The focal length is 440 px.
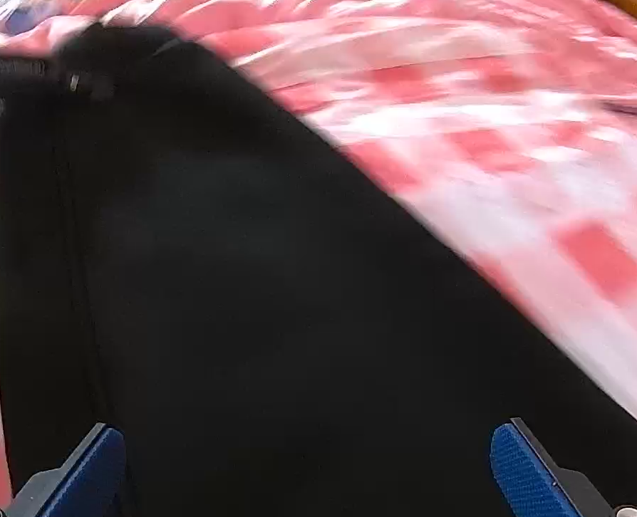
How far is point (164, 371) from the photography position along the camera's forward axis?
0.16 meters

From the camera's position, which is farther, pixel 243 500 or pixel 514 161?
pixel 514 161

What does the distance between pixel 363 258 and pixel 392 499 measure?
0.335ft

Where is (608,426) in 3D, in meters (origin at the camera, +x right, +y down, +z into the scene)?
(0.116, 0.063, 0.136)

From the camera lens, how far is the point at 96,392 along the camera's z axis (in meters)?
0.15

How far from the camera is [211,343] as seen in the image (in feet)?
0.55

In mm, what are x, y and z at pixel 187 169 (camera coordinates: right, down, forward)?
(-73, -51, 235)

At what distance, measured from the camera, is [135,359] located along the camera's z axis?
161mm

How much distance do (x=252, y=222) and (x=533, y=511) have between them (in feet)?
0.56

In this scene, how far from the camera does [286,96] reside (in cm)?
32.9

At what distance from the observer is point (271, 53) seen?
1.192 ft

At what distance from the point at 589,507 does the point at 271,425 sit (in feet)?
0.36

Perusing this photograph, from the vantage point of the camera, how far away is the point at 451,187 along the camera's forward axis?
257 mm

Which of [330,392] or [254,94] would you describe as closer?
[330,392]

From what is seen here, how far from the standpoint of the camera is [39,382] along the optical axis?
14.7 centimetres

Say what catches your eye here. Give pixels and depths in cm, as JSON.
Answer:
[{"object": "black pants", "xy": [307, 258], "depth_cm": 19.4}, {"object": "pink checked quilt", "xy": [627, 230], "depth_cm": 24.4}]

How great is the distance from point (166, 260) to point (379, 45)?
307 millimetres

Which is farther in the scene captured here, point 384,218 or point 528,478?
point 384,218
